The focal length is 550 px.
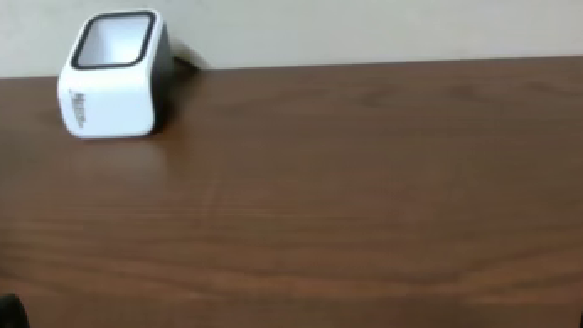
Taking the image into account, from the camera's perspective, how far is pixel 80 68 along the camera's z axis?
493 millimetres

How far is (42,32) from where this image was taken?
2.039 ft

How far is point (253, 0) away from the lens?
1.886 feet

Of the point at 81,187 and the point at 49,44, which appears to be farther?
the point at 49,44

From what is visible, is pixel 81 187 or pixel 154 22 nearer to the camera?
pixel 81 187

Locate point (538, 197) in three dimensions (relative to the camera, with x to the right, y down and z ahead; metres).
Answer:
(0.174, 0.023, 0.385)

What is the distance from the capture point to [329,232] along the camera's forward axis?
0.375 meters

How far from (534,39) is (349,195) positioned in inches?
12.02

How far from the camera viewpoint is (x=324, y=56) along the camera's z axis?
0.600 meters

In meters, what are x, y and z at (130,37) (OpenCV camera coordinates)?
(-0.152, -0.120, 0.513)

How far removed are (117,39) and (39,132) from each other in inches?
4.87

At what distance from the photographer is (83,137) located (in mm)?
512

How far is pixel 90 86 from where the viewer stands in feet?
1.579

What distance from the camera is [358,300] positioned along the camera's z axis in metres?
0.324

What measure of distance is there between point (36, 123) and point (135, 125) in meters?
0.130

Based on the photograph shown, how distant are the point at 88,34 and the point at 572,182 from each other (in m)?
0.443

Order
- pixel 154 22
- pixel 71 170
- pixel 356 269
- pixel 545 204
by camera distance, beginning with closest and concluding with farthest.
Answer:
pixel 356 269 < pixel 545 204 < pixel 71 170 < pixel 154 22

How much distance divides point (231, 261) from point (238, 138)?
0.522 ft

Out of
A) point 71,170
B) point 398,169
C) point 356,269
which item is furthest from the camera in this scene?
point 71,170

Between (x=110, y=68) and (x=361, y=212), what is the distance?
10.28 inches

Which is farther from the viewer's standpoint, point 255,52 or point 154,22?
point 255,52

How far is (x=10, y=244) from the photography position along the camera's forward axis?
397 mm

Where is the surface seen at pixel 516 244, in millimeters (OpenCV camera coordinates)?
(143, 51, 349)
